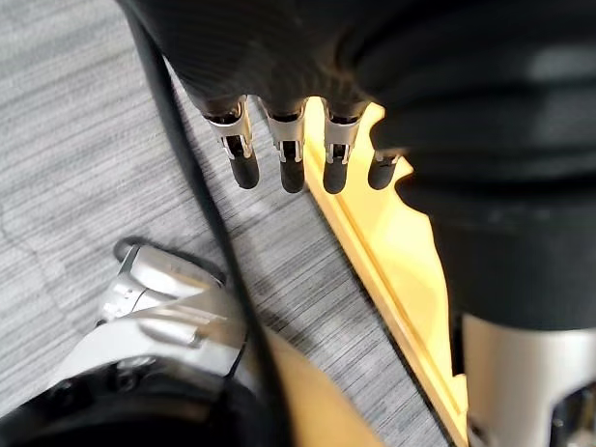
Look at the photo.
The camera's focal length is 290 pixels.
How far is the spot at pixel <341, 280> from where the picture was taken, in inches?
24.0 in.
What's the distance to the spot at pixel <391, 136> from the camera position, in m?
0.068 m.
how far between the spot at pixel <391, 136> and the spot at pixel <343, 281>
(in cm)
56.6 cm.
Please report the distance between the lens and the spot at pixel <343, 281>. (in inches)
24.0 in.
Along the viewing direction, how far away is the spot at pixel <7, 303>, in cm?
47.0 cm.
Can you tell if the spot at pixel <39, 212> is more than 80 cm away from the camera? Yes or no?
No.
